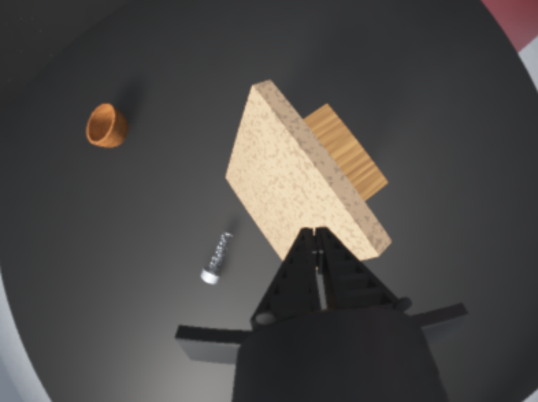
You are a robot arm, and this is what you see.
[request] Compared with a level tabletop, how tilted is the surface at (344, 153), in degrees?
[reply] Around 0 degrees.
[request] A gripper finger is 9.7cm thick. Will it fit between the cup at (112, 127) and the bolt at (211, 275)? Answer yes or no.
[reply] Yes.
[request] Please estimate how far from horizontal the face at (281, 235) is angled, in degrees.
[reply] Around 62 degrees.
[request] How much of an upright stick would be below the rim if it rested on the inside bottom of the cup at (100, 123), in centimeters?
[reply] Around 4.1cm.
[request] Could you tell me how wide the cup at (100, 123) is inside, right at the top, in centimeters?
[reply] Around 5.5cm.
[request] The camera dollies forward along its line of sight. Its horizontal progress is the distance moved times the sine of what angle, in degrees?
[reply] Around 9 degrees.
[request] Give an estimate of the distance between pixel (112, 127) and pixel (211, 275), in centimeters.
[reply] Around 23.9cm.
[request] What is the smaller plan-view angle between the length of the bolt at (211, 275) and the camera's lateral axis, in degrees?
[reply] Around 66 degrees.
